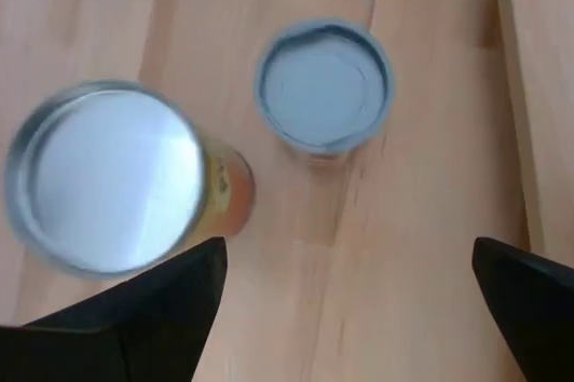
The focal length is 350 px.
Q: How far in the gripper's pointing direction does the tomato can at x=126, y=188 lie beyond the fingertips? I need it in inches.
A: 0.6 in
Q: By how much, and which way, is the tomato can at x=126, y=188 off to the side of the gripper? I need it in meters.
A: 0.077 m to the left
